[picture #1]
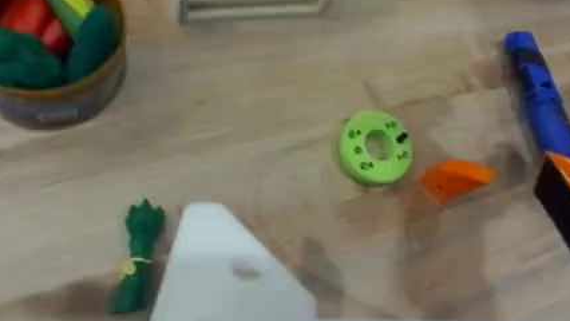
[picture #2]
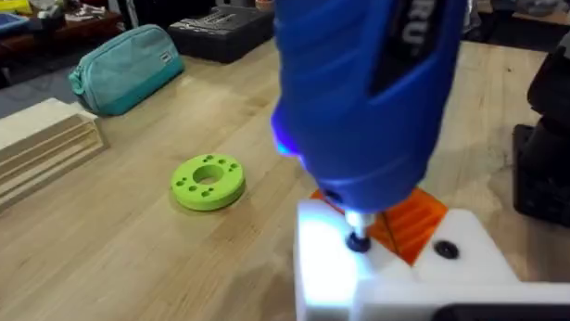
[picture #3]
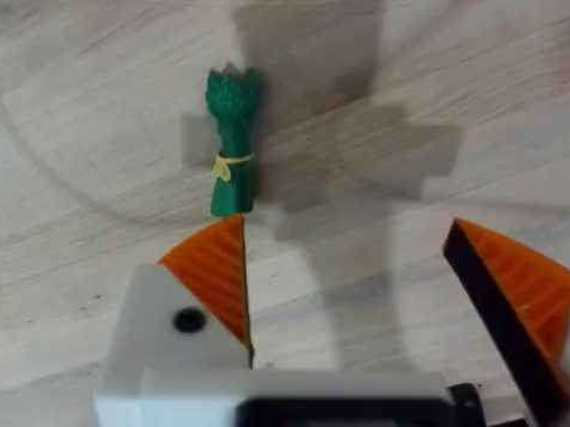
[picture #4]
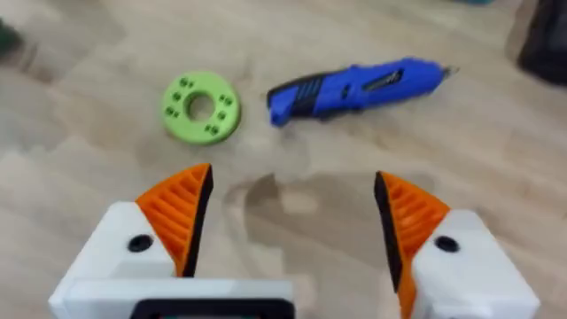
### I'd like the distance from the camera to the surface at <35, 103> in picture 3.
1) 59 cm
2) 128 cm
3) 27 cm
3) 27 cm

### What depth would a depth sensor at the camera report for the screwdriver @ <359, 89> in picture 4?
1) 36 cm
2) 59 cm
1) 36 cm

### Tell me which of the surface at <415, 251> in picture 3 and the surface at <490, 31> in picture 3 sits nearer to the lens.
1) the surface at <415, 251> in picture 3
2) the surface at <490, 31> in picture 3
2) the surface at <490, 31> in picture 3

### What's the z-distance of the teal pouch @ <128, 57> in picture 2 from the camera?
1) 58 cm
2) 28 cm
1) 58 cm

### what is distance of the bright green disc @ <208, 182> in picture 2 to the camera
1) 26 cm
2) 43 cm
2) 43 cm

